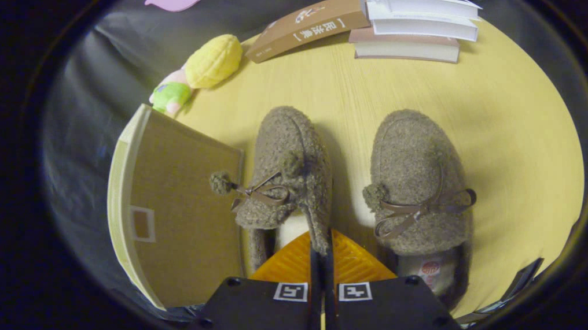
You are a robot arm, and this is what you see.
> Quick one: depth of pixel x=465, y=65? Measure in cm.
15.7 centimetres
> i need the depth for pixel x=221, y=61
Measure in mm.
356 millimetres
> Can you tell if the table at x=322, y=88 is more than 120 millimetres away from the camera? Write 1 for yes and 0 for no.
1
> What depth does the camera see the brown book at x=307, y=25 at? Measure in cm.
24.7 centimetres
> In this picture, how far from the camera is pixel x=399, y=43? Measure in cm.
18.6 centimetres
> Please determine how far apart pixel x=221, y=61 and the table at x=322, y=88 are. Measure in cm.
27.2 centimetres
